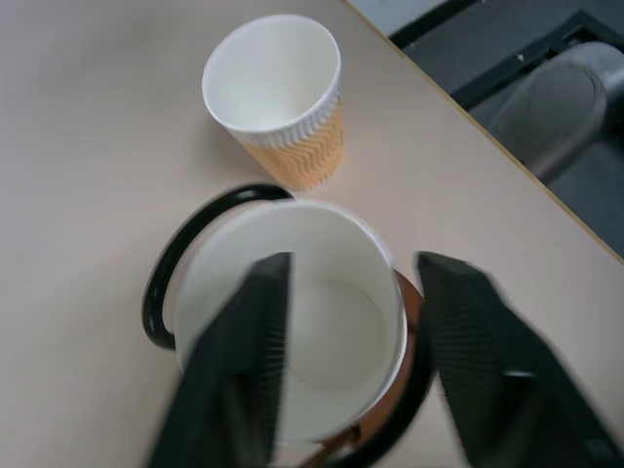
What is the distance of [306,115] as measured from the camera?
0.187 m

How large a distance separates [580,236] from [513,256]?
38 millimetres

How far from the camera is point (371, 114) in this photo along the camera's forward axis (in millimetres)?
265

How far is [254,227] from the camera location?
0.465 ft

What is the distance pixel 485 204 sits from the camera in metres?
0.230

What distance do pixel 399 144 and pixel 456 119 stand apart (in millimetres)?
41

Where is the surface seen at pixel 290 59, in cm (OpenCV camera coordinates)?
(-1.2, -9.9, 21.5)

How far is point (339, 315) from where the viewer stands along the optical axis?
0.611 ft

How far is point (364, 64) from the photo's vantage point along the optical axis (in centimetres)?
27.8

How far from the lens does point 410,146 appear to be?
251mm

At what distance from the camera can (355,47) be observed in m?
0.284

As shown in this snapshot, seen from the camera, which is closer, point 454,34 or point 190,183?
point 190,183

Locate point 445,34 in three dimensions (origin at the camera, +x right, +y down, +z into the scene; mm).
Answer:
(356, -542, 1018)

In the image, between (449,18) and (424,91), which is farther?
(449,18)

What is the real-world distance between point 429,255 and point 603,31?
1.155m

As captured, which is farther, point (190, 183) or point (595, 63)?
point (595, 63)

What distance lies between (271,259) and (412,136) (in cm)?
18.9

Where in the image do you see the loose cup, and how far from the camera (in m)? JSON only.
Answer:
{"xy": [278, 93], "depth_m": 0.232}
